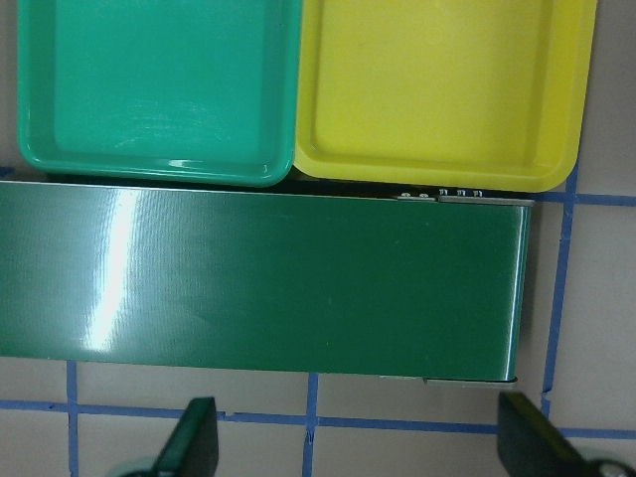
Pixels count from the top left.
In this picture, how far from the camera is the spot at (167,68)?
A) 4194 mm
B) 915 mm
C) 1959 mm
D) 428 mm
D
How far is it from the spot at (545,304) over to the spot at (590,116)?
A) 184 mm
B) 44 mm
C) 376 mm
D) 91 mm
A
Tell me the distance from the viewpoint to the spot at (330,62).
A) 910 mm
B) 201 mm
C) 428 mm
C
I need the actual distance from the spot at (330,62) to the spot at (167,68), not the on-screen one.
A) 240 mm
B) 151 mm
B
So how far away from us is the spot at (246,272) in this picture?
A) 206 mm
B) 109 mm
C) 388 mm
C
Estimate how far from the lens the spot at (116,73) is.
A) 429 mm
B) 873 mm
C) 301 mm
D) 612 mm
A
